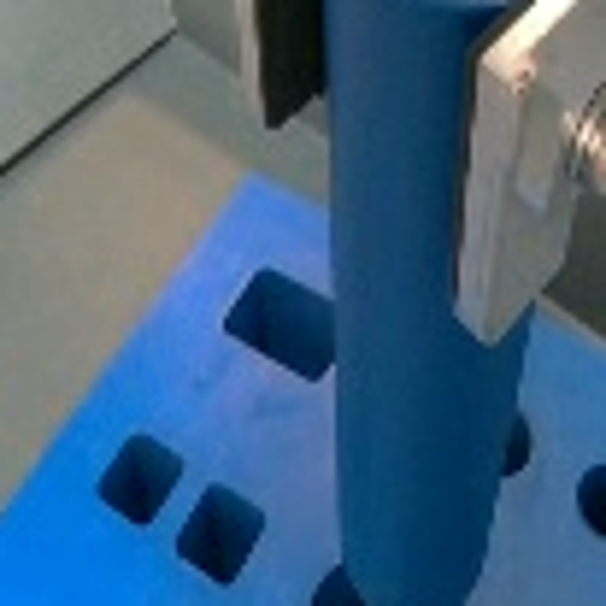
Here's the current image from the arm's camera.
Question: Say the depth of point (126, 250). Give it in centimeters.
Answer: Around 43.1 cm.

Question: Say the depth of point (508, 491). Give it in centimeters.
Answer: Around 28.9 cm.

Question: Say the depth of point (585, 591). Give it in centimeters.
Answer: Around 26.9 cm.

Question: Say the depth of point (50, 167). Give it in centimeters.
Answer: Around 46.5 cm.

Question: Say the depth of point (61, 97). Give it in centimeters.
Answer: Around 48.0 cm.

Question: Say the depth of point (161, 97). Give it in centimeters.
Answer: Around 48.8 cm.

